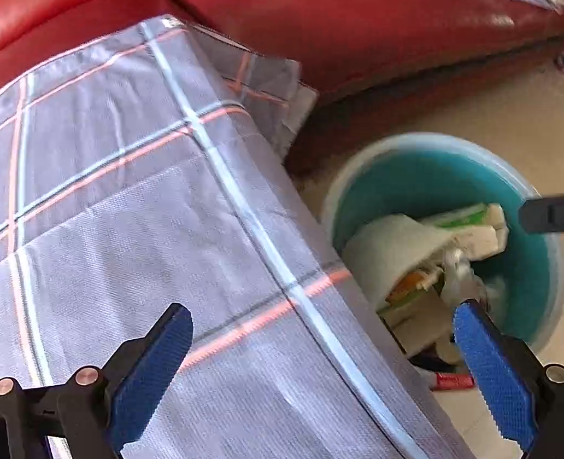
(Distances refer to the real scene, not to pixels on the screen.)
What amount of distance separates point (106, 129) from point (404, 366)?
10.83 inches

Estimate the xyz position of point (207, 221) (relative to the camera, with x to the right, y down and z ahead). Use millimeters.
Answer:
(-45, -5, 200)

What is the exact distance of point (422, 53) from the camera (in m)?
0.516

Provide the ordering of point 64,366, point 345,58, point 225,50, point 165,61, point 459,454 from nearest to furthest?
point 459,454
point 64,366
point 165,61
point 225,50
point 345,58

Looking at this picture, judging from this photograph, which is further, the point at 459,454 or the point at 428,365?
the point at 428,365

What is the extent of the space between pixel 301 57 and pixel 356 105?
166 millimetres

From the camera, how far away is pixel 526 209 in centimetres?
13.7

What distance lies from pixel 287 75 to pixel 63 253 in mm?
354

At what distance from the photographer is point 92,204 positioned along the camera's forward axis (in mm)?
210

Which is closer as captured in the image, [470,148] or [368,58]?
[470,148]

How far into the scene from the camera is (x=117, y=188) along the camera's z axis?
21.5 cm

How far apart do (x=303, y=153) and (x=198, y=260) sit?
47.6 centimetres

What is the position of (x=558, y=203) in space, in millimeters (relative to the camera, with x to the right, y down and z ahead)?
(128, -11, 117)

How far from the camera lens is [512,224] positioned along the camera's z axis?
0.295 m

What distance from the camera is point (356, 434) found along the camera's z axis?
14.1 centimetres

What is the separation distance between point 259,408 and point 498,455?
683 mm

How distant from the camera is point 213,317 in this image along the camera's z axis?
17.3 cm

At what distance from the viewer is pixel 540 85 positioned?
105.4 centimetres

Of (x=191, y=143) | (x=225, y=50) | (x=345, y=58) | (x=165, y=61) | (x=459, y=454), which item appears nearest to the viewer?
(x=459, y=454)

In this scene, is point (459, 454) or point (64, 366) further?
point (64, 366)

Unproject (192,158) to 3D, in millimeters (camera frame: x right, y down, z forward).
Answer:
(-63, -48, 223)

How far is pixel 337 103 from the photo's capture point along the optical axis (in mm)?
519

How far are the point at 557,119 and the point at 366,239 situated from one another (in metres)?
1.233
